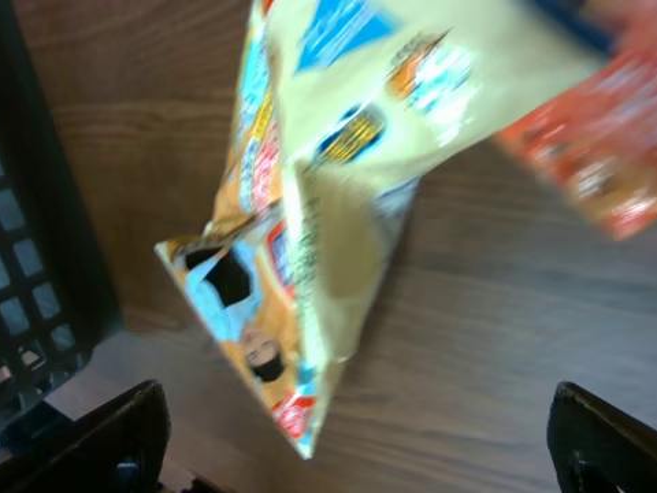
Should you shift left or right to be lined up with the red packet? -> right
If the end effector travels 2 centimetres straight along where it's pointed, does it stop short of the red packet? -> yes
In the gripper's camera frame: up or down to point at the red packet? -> up
